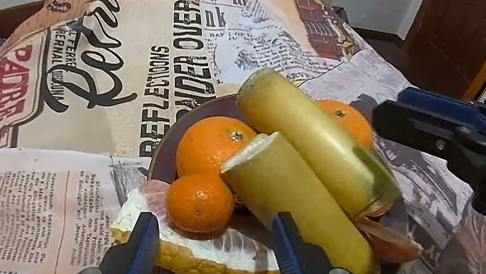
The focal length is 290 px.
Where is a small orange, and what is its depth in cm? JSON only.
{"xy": [200, 203], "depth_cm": 13.2}
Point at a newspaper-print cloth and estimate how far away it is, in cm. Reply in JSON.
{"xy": [36, 181], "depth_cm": 16.9}
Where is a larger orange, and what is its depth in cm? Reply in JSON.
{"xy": [212, 148], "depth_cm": 16.4}
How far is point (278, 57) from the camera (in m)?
0.349
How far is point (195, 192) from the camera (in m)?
0.134
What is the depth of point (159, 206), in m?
0.157
